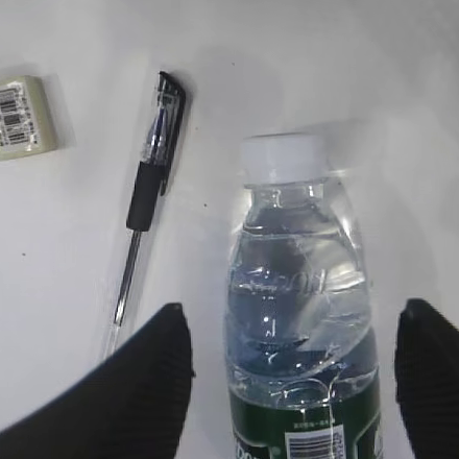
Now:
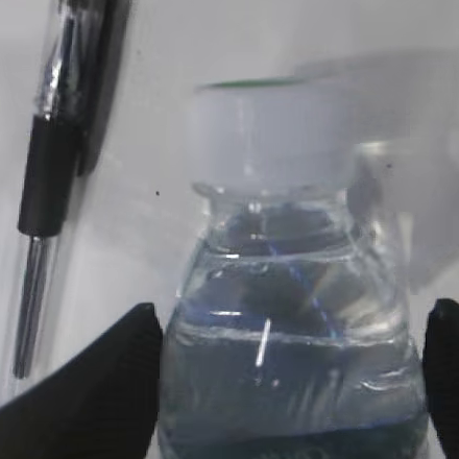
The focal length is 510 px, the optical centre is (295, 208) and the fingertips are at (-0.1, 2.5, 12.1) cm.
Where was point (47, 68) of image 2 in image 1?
[149, 135]
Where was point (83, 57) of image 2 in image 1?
[168, 130]
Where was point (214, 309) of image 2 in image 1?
[253, 268]
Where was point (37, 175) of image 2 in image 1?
[138, 195]
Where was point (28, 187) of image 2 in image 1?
[133, 201]
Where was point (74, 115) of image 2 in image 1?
[162, 160]
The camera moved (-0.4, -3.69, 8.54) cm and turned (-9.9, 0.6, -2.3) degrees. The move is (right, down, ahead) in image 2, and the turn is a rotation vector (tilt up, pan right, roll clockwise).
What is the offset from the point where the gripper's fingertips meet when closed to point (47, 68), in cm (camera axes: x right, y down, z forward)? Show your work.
In image 1: (149, 135)
Lens distortion: small
Without the rotation = (149, 135) rotated by (9.9, -0.6, 2.3) degrees = (142, 35)
Disparity in x = 142 - 47 = 95 px
Pixels from centre = 142 - 295 = -153 px
Depth = (focal length * move right - pixels from centre * move ahead) / disparity = (510 * (-0.4) - (-153) * 8.54) / 95 = (-204 - (-1306.62)) / 95 = 1102.62 / 95 = 11.6 cm
Right of the camera = (x - centre x) * depth / focal length = (47 - 295) * 11.6 / 510 = -5.6 cm
Down from the camera = (y - centre y) * depth / focal length = (68 - 208) * 11.6 / 510 = -3.2 cm
From the fingertips = (right, down, depth) - fingertips = (-5.6, -3.2, 11.6) - (-0.1, 2.5, 12.1) = (-5.5, -5.7, -0.5) cm
Between the fingers? no
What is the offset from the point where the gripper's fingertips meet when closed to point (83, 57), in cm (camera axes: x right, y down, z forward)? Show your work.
In image 1: (168, 130)
Lens distortion: small
Without the rotation = (168, 130) rotated by (9.9, -0.6, 2.3) degrees = (162, 31)
Disparity in x = 162 - 83 = 79 px
Pixels from centre = 162 - 295 = -133 px
Depth = (focal length * move right - pixels from centre * move ahead) / disparity = (510 * (-0.4) - (-133) * 8.54) / 79 = (-204 - (-1135.82)) / 79 = 931.82 / 79 = 11.8 cm
Right of the camera = (x - centre x) * depth / focal length = (83 - 295) * 11.8 / 510 = -4.9 cm
Down from the camera = (y - centre y) * depth / focal length = (57 - 208) * 11.8 / 510 = -3.5 cm
From the fingertips = (right, down, depth) - fingertips = (-4.9, -3.5, 11.8) - (-0.1, 2.5, 12.1) = (-4.8, -6.0, -0.3) cm
Between the fingers? no
